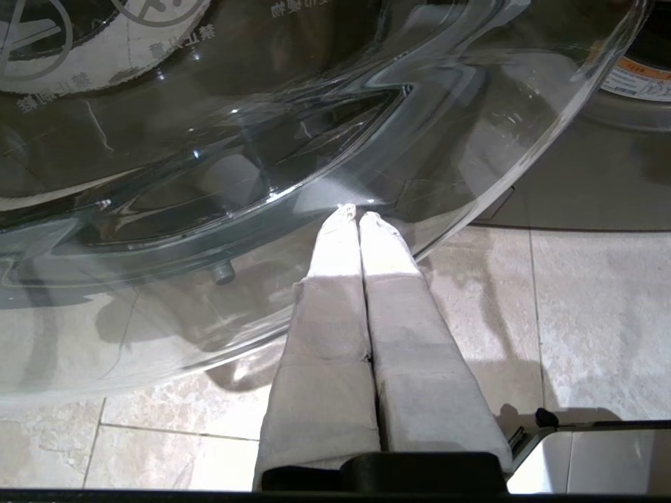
Of pixel column 489, row 358 and pixel column 596, row 148, the camera is closer to pixel column 596, row 148.
Relative to the camera, pixel column 564, row 210 sits at a depth of 734 millimetres.
As the crow flies, pixel column 596, row 148 to pixel column 564, row 210 is 170 millimetres.
Along the camera's viewing axis, pixel column 579, row 133 is 554 millimetres out.
The distance from the camera to pixel column 31, row 464 comes out to 630 millimetres.
The picture puts pixel column 646, row 169 at a depth of 624 millimetres.
Looking through the camera, pixel column 149, row 421 is about 660 millimetres away.
